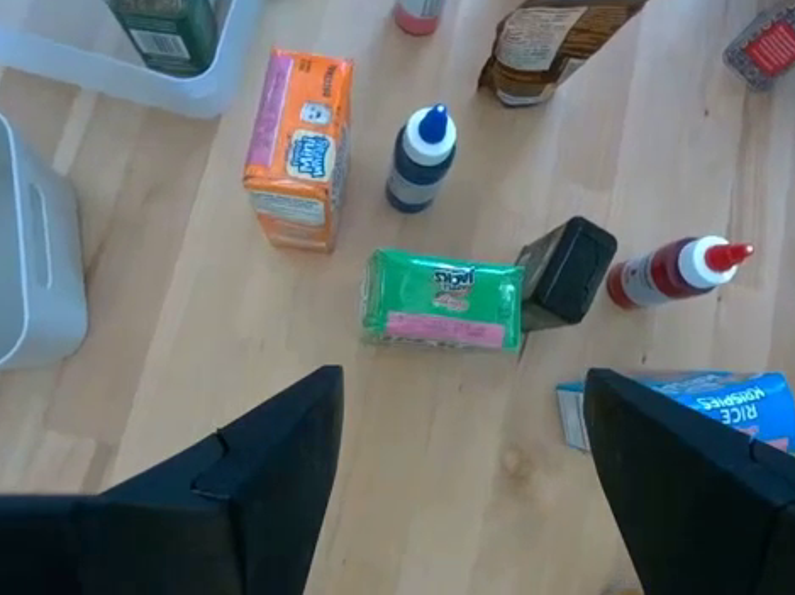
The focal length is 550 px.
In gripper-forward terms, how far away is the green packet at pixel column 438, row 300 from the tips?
I'd say 5.3 inches.
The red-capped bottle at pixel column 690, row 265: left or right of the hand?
Should be right.
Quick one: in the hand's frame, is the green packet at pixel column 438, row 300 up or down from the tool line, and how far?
For the arm to point straight at the green packet at pixel column 438, row 300, its up/down shift in the gripper's own frame is 1.2 inches down.
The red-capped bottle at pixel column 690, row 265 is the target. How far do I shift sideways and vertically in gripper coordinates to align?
Move 5.7 inches to the right and 1.3 inches down.
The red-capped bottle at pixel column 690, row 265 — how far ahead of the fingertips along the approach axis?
I'd say 7.6 inches.
